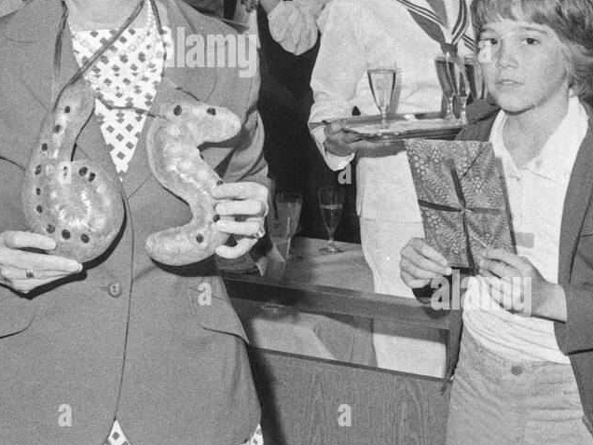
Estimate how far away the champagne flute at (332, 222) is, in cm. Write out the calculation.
Edges: (331, 184), (331, 253)
Real size ≈ 15.1 cm
Size in the image = 253 − 184 = 69 px
Focal length ≈ 1180 px
Distance from the camera = focal length × real size ÷ size in the image = 1180 × 15.1 ÷ 69 = 258.2 cm
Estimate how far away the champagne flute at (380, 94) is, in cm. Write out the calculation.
Edges: (379, 67), (387, 126)
Real size ≈ 12.0 cm
Size in the image = √((387 − 379)² + (126 − 67)²) = 60 px
Distance from the camera = focal length × real size ÷ size in the image = 1180 × 12.0 ÷ 60 = 236.0 cm
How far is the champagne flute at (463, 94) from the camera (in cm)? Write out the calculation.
Edges: (462, 56), (464, 124)
Real size ≈ 13.3 cm
Size in the image = √((464 − 462)² + (124 − 56)²) = 68 px
Distance from the camera = focal length × real size ÷ size in the image = 1180 × 13.3 ÷ 68 = 230.8 cm
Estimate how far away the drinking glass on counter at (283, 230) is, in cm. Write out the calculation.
Edges: (292, 195), (281, 258)
Real size ≈ 13.0 cm
Size in the image = √((292 − 281)² + (258 − 195)²) = 64 px
Distance from the camera = focal length × real size ÷ size in the image = 1180 × 13.0 ÷ 64 = 239.7 cm
